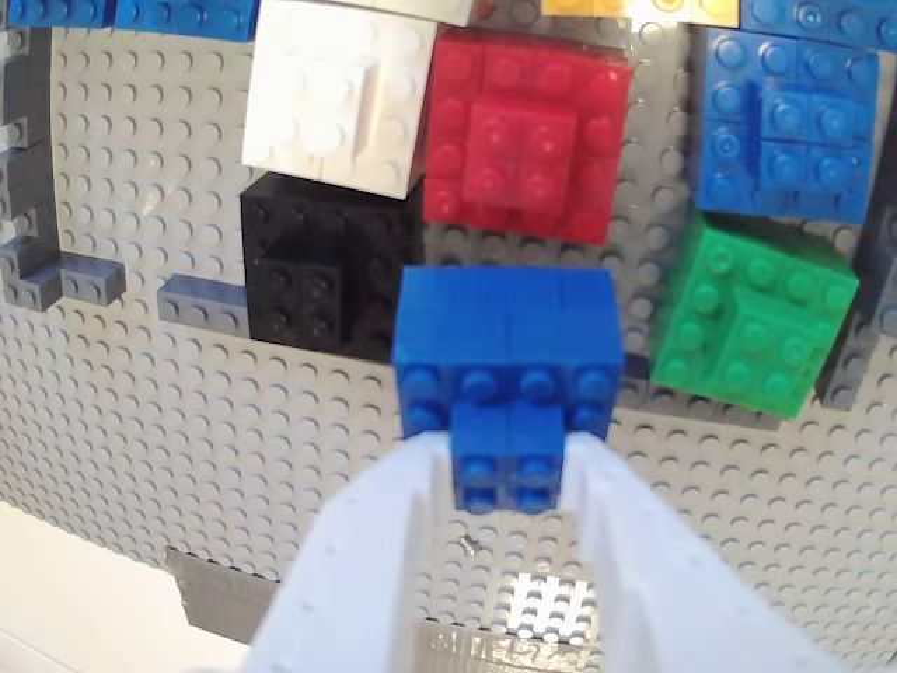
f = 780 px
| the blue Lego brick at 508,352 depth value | 4.5 in. |
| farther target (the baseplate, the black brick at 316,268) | The baseplate. |
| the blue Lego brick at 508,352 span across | 1.3 in. |
